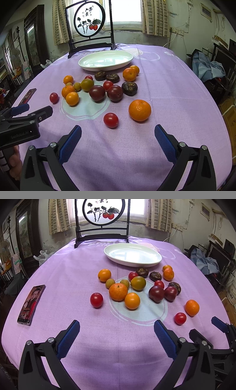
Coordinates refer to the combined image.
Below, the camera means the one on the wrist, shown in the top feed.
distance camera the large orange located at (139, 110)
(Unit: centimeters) 16.6 cm
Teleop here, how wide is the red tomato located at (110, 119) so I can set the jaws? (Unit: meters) 0.032 m
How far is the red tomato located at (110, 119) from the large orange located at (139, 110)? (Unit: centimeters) 5.7 cm
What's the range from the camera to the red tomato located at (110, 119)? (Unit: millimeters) 165 mm
